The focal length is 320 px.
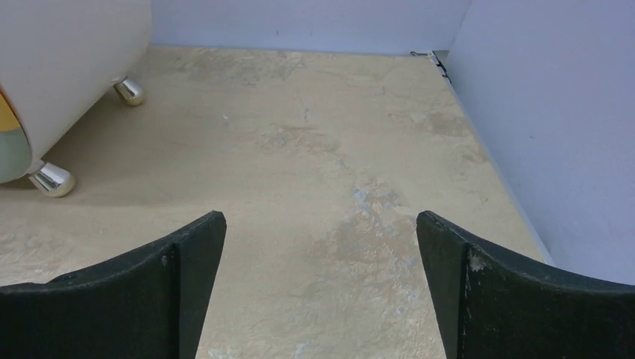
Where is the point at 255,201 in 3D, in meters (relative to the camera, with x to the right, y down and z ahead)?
(-0.060, 0.016, 0.287)

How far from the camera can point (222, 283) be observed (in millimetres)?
238

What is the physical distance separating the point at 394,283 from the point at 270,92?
0.26 m

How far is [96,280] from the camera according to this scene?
69 millimetres

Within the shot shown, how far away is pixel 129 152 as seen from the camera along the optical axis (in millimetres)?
308

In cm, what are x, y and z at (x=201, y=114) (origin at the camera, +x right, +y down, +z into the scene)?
(-13.3, -7.5, 35.1)

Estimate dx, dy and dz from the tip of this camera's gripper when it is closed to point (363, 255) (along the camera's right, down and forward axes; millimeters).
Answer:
(34, 43, 115)

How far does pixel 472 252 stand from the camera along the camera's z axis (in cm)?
9.5

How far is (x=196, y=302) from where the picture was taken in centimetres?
11.7

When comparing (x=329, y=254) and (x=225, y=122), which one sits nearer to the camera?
(x=329, y=254)

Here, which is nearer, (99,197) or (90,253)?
(90,253)

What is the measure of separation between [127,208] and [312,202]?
0.16 meters

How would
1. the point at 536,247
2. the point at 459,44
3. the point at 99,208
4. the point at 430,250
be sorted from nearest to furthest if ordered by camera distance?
1. the point at 430,250
2. the point at 99,208
3. the point at 536,247
4. the point at 459,44

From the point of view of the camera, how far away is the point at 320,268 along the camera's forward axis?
0.833ft

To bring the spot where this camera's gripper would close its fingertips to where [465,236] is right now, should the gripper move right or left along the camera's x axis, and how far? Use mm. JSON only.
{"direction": "right", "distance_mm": 49}

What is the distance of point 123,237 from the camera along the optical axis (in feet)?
0.83

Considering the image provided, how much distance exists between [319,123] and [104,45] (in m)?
0.20

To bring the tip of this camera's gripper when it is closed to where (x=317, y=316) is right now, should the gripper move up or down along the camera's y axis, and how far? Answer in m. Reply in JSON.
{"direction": "down", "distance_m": 0.079}

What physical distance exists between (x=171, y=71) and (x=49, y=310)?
401 millimetres

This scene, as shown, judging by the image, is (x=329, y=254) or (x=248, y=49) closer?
(x=329, y=254)

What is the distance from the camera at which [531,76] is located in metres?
0.34

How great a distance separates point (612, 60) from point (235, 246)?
0.34 metres

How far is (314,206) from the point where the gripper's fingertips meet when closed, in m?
0.14

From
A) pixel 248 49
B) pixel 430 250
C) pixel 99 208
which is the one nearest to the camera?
pixel 430 250

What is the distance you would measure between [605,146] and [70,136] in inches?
19.09

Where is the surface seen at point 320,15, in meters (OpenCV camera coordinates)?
(-0.003, -0.238, 0.453)

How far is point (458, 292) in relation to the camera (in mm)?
104
